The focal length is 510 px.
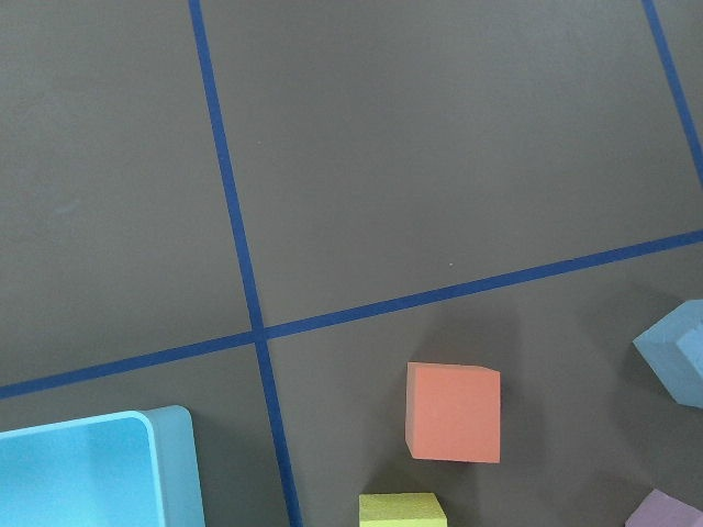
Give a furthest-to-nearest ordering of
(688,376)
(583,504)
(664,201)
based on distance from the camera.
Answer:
(664,201) > (583,504) > (688,376)

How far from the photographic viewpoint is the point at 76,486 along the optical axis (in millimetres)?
404

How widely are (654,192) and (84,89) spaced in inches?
19.78

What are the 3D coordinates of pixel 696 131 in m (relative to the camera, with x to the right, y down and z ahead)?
(0.300, -0.117, 0.440)

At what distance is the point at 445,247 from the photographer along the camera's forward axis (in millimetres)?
429

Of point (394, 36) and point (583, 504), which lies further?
point (394, 36)

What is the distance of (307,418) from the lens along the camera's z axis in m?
0.413

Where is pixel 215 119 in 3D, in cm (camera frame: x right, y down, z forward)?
(-11.8, -12.8, 44.4)

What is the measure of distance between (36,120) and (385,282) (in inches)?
13.23

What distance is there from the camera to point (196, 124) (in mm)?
444

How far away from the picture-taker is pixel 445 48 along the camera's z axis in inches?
17.71

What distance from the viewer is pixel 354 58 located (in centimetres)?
44.9

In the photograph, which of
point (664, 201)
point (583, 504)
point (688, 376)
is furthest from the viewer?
point (664, 201)

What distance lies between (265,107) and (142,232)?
0.151 metres

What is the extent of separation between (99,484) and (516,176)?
0.425 meters

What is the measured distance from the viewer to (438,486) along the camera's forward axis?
0.405 metres

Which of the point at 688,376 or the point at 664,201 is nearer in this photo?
the point at 688,376

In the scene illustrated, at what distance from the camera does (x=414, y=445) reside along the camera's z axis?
0.352 meters

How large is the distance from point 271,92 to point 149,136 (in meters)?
0.112

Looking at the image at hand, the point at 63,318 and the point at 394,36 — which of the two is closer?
the point at 63,318

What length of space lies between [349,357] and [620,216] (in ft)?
0.843

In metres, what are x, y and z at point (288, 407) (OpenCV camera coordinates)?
(-0.051, 0.116, 0.414)

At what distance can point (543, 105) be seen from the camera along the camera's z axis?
443 millimetres
